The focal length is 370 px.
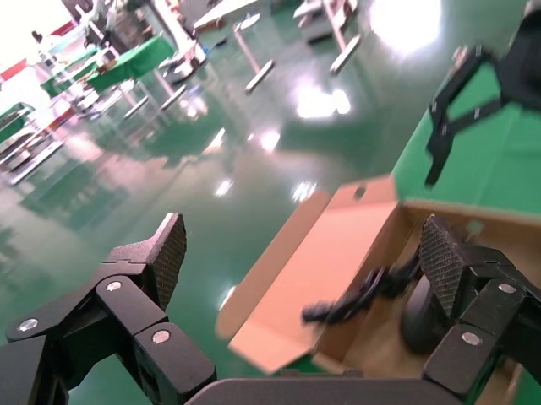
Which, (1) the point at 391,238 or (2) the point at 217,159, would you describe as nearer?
(1) the point at 391,238

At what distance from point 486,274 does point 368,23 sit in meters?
3.825

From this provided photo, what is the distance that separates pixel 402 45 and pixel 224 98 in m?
1.852

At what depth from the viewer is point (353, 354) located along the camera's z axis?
0.466m

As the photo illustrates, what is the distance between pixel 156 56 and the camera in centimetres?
518.9

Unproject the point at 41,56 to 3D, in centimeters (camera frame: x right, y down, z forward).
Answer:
(-313.6, -201.5, 511.9)

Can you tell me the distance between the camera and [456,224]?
488 mm

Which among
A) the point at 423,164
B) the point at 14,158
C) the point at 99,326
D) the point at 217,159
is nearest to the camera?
the point at 99,326

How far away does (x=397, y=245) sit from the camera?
52.8 cm

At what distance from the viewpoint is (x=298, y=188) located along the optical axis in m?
2.176

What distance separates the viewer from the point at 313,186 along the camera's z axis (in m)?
2.122

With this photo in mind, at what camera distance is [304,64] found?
347.3cm

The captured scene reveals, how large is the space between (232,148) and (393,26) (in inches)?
68.07

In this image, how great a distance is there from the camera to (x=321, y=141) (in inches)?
94.57

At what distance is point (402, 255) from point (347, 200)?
16.2cm

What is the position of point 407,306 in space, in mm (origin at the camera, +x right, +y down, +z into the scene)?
(167, 127, 439)

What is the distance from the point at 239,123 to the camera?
323.8cm

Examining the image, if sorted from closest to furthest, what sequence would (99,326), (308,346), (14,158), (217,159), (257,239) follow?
(99,326), (308,346), (257,239), (217,159), (14,158)

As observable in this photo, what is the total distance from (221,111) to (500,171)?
10.941ft

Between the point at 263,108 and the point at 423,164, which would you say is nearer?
the point at 423,164

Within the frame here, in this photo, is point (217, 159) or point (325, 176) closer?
point (325, 176)

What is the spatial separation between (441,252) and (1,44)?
6.243 meters

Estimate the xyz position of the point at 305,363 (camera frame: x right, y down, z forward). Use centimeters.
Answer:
(4.6, 21.2, 48.0)
